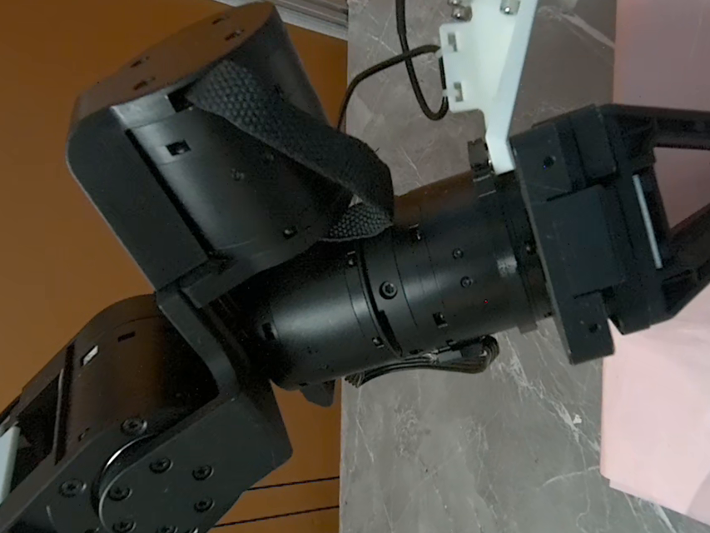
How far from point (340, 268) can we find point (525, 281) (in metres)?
0.062

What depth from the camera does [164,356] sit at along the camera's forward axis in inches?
7.95

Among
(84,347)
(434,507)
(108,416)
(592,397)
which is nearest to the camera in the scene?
(108,416)

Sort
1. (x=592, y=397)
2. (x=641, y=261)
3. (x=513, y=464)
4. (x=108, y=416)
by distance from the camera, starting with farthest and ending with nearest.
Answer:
1. (x=513, y=464)
2. (x=592, y=397)
3. (x=108, y=416)
4. (x=641, y=261)

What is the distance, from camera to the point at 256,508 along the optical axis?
730mm

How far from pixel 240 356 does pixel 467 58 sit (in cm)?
12.3

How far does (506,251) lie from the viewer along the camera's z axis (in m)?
0.175

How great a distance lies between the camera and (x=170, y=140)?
15.3 cm

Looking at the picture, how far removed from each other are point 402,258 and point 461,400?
13.06 inches

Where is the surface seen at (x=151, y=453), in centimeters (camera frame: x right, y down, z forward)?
(-5.8, 5.1, 17.7)

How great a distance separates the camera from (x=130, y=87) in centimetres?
15.8

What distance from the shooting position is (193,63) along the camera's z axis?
0.152 meters

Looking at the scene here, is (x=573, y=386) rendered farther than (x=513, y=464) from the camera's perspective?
No

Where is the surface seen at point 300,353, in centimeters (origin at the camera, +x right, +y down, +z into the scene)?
(-1.7, 2.8, 20.0)

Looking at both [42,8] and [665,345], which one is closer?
[665,345]

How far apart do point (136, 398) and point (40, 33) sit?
2.153 ft

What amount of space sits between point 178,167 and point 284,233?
1.32 inches

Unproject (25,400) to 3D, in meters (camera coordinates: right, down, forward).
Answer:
(-0.117, 0.045, 0.224)

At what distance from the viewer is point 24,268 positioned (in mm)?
674

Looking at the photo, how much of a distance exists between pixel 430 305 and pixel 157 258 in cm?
8.4

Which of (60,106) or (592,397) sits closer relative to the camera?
(592,397)

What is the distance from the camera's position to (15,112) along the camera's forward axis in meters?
0.682

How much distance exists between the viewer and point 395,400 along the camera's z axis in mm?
592
